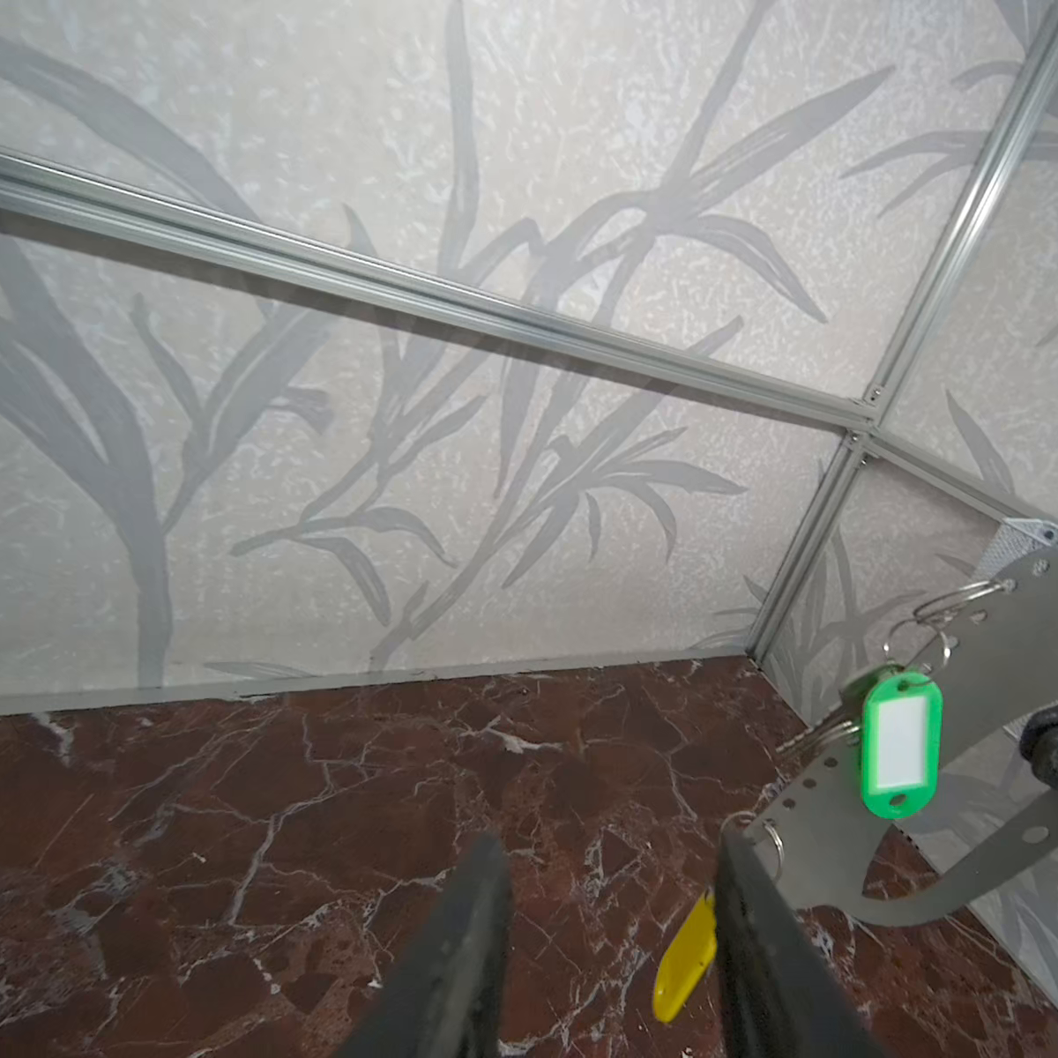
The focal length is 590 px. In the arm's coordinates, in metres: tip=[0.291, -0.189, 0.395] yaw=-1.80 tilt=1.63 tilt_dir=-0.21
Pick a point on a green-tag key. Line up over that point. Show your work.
Green-tag key: pixel (900, 746)
Going straight down, the gripper lands: below the image
Offset right in the image ≈ 0.092 m
Offset up in the image ≈ 0.065 m
Image right, in the arm's axes = (cos(yaw), sin(yaw)) = (cos(-1.80), sin(-1.80)) = (-0.227, -0.974)
Image up, in the arm's axes = (-sin(yaw), cos(yaw)) = (0.974, -0.227)
Move = offset right * image right + offset up * image up = 0.092 * (-0.227, -0.974) + 0.065 * (0.974, -0.227) = (0.042, -0.104) m
New position = tip + move = (0.291, -0.189) + (0.042, -0.104) = (0.333, -0.293) m
Distance to move = sqrt(0.042^2 + (-0.104)^2) = 0.112 m
Lined up already (within 0.02 m)? 0.112 >= 0.02, so no
